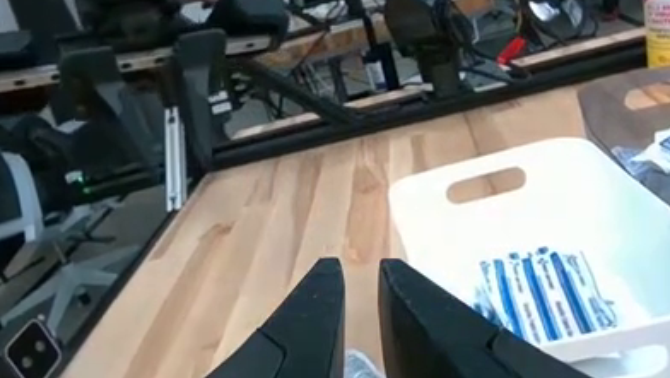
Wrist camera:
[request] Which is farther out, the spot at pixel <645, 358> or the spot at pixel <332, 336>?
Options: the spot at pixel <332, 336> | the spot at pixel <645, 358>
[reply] the spot at pixel <645, 358>
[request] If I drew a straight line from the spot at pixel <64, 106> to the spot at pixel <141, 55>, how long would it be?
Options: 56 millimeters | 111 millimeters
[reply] 56 millimeters
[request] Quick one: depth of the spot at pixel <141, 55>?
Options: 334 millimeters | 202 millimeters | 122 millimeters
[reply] 334 millimeters
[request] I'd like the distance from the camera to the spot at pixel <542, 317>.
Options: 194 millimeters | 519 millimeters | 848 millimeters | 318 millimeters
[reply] 318 millimeters
